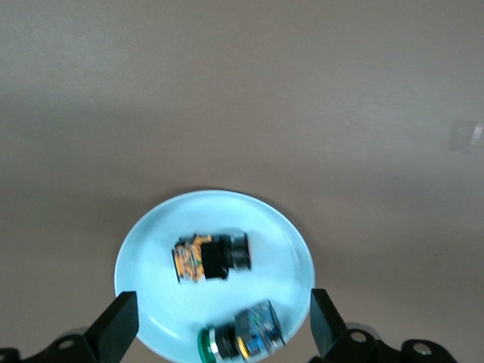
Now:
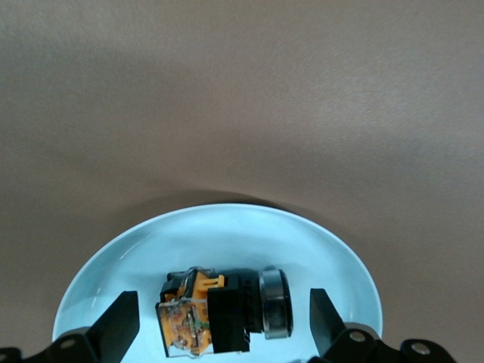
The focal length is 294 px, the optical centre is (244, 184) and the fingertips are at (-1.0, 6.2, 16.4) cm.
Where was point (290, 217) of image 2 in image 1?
[251, 200]
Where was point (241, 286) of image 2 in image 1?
[221, 241]
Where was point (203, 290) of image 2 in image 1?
[198, 243]
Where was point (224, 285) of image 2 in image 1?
[211, 240]
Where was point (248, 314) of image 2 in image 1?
[224, 256]
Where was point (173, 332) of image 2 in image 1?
[182, 266]
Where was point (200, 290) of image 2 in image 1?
[197, 243]
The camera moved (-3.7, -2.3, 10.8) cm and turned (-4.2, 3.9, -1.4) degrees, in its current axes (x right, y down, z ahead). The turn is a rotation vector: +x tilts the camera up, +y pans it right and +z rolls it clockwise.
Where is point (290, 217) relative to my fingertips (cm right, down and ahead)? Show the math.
Same point in image 1: (251, 200)
Lens distortion: small
With the camera's turn undone = (251, 200) rotated by (4.2, -3.9, 1.4) degrees = (231, 178)
Shift in x = 231 - 290 = -59 px
Pixels from centre = 231 - 244 = -13 px
Depth = (focal length * move right - pixels from centre * move ahead) / shift = (294 * (-3.7) - (-13) * 10.8) / (-59) = (-1087.8 - (-140.4)) / (-59) = -947.4 / (-59) = 16.1 cm
Right of the camera = (x - centre x) * depth / focal length = (290 - 244) * 16.1 / 294 = 2.5 cm
Down from the camera = (y - centre y) * depth / focal length = (217 - 184) * 16.1 / 294 = 1.8 cm
From the fingertips = (right, down, depth) - fingertips = (2.5, 1.8, 16.1) - (-1.0, 6.2, 16.4) = (3.5, -4.4, -0.3) cm
Would the fingertips close on that exact spot? no
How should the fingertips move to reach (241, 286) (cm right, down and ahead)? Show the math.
Same point in image 1: (221, 241)
Lens distortion: small
With the camera's turn undone = (221, 241) rotated by (4.2, -3.9, 1.4) degrees = (200, 218)
Shift in y = 218 - 286 = -68 px
Pixels from centre = 218 - 184 = 34 px
Depth = (focal length * move down - pixels from centre * move ahead) / shift = (294 * (-2.3) - 34 * 10.8) / (-68) = (-676.2 - 367.2) / (-68) = -1043.4 / (-68) = 15.3 cm
Right of the camera = (x - centre x) * depth / focal length = (241 - 244) * 15.3 / 294 = -0.2 cm
Down from the camera = (y - centre y) * depth / focal length = (286 - 184) * 15.3 / 294 = 5.3 cm
From the fingertips = (right, down, depth) - fingertips = (-0.2, 5.3, 15.3) - (-1.0, 6.2, 16.4) = (0.8, -0.9, -1.1) cm
Would the fingertips close on that exact spot? yes
